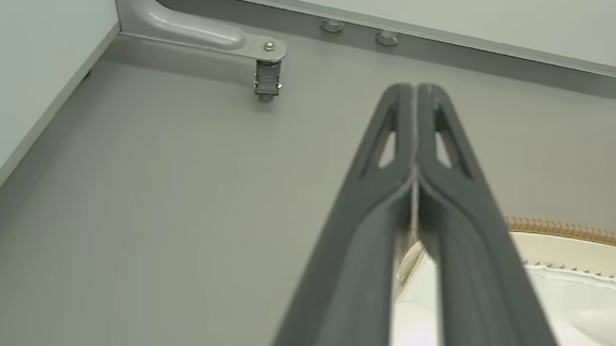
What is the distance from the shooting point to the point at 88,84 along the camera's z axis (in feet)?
2.639

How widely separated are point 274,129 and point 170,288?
0.267 metres

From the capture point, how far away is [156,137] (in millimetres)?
749

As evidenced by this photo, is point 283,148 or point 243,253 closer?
point 243,253

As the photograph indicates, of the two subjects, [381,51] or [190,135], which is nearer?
[190,135]

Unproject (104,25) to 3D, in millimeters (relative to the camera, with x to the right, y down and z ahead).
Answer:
(-263, -196, 718)

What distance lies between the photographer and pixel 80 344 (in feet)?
1.868

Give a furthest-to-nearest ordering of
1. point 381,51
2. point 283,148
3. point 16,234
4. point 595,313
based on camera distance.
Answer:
1. point 381,51
2. point 283,148
3. point 16,234
4. point 595,313

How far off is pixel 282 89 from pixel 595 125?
0.529 metres

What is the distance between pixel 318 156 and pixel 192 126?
0.180 m

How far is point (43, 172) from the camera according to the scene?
698 millimetres

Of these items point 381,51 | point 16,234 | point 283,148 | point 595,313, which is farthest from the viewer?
point 381,51

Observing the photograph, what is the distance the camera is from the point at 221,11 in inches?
36.55

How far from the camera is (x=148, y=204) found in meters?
0.678

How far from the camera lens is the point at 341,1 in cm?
82.0

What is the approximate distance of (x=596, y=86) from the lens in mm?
900

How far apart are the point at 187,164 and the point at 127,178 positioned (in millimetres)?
73

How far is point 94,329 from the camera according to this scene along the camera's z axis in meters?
0.579

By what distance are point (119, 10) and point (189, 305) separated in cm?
40.8

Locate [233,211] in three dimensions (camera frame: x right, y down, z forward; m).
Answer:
(-0.087, 0.044, 0.681)

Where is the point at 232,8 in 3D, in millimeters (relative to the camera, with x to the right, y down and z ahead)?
(-133, -298, 949)

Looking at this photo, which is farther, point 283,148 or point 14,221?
point 283,148

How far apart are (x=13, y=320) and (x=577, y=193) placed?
709 millimetres
